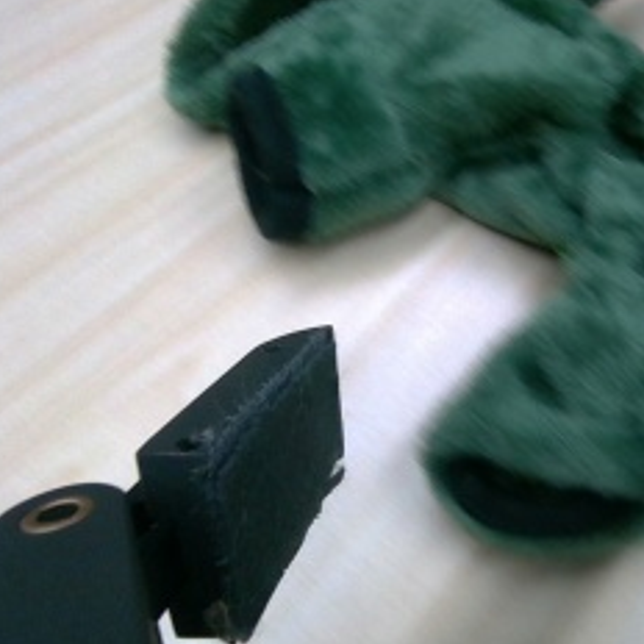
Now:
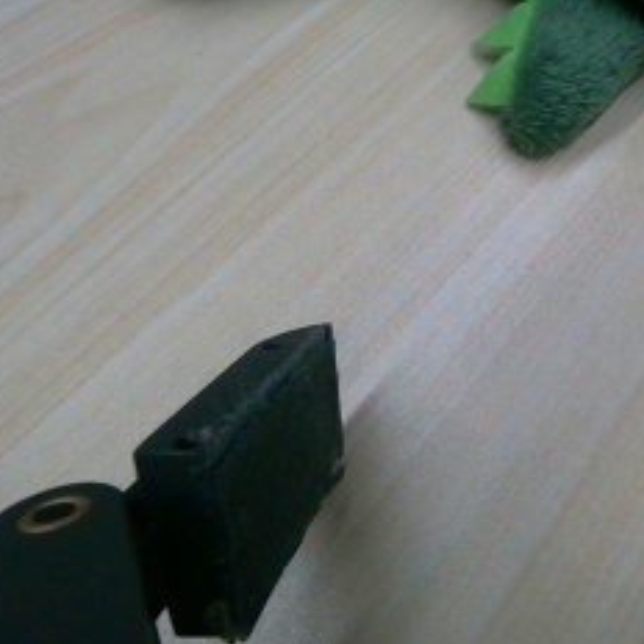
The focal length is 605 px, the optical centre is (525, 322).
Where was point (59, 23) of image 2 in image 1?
[176, 290]
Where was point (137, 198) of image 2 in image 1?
hidden
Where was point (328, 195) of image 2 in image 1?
[422, 485]
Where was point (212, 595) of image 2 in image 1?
on the gripper
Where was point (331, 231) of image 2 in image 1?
[426, 523]
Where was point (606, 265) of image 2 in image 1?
out of view
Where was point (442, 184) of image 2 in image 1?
hidden
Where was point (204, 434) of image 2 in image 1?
on the gripper
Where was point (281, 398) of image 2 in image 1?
on the gripper
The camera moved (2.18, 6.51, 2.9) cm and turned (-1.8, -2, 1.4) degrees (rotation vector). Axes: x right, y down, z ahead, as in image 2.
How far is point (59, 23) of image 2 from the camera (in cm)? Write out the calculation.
In image 1: (176, 290)
Lens distortion: small
Without the rotation = (176, 290) rotated by (1.8, 2, -1.4) degrees = (202, 280)
Disparity in y = 280 − 23 = 257 px
Pixels from centre = 280 − 322 = -42 px
Depth = (focal length × move down − pixels from centre × move ahead) ÷ disparity = (605 × 6.51 − (-42) × 2.9) ÷ 257 = (3938.55 − (-121.8)) ÷ 257 = 4060.35 ÷ 257 = 15.8 cm
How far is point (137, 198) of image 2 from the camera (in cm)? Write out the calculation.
In image 1: hidden, so can't triangulate
Estimated depth ≈ 12.8 cm
